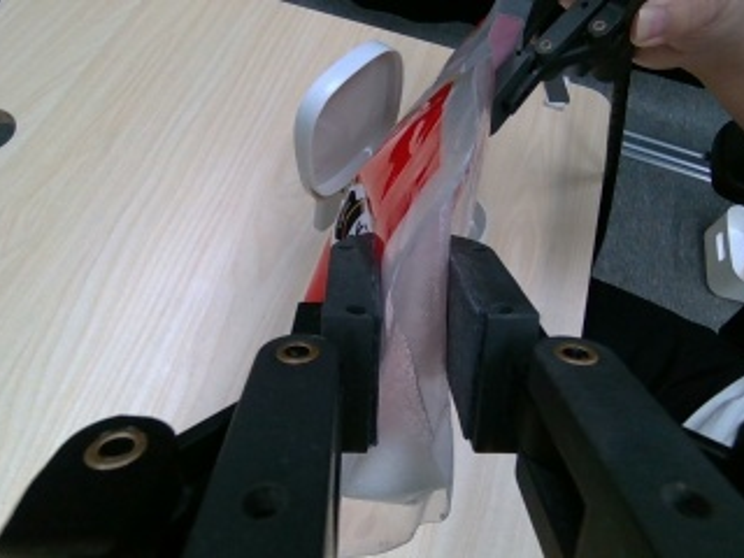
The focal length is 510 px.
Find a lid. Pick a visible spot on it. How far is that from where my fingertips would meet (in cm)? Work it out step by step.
Where the fingertips would meet: pixel (418, 288), depth ≈ 11.2 cm
Lid: pixel (352, 101), depth ≈ 25.5 cm
Ahead = object depth - fingertip depth = 25.5 - 11.2 = 14.3 cm
Right of the fingertips ≈ -2.1 cm
Down from the fingertips ≈ -9.2 cm
Distance = √(ahead² + right² + down²) = √(14.3² + (-2.1)² + (-9.2)²) = 17.1 cm
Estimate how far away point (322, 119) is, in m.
0.235
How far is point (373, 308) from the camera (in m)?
0.086
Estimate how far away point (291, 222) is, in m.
0.404
